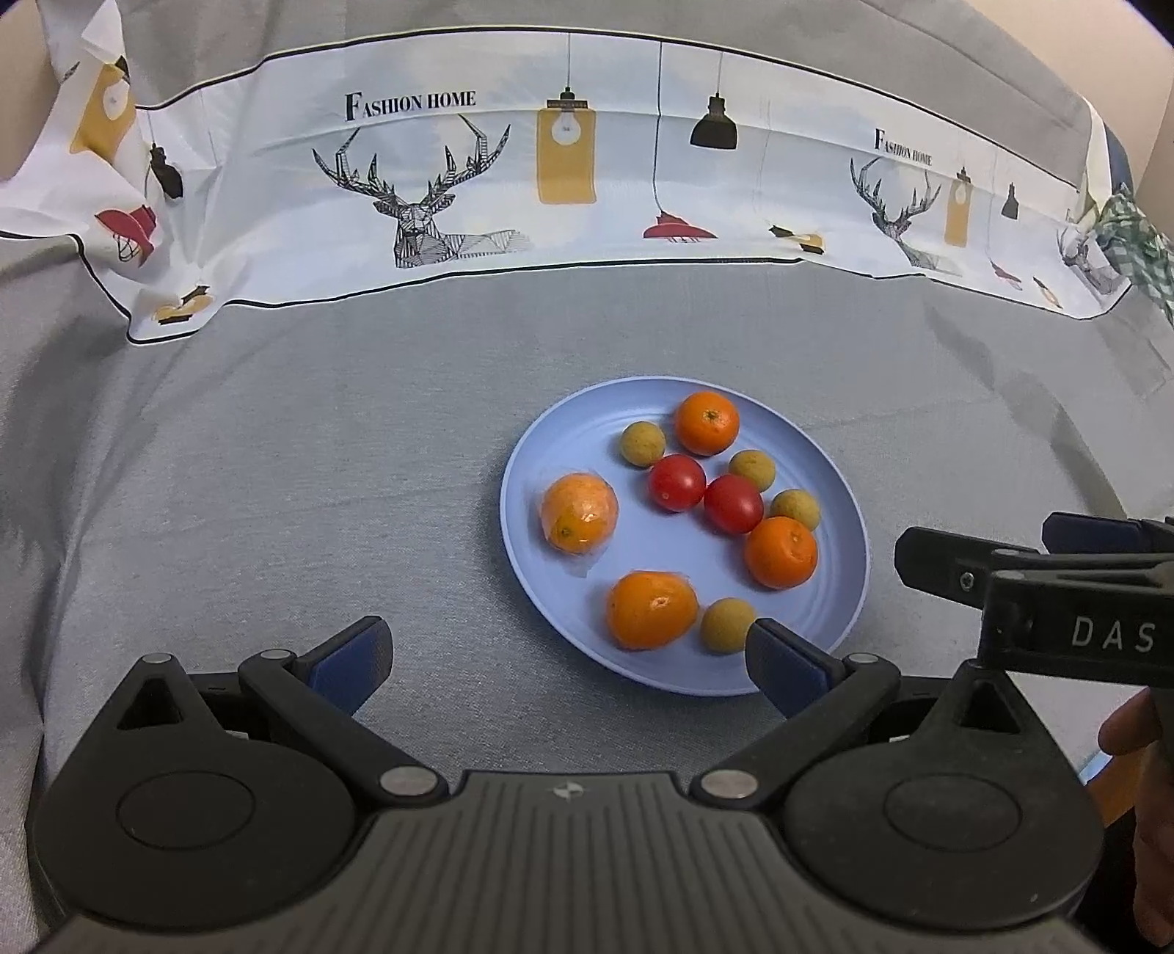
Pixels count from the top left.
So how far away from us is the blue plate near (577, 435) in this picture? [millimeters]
319
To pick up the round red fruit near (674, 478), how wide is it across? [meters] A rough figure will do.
0.03
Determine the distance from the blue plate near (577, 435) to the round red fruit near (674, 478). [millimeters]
65
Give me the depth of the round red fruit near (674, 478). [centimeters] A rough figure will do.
29
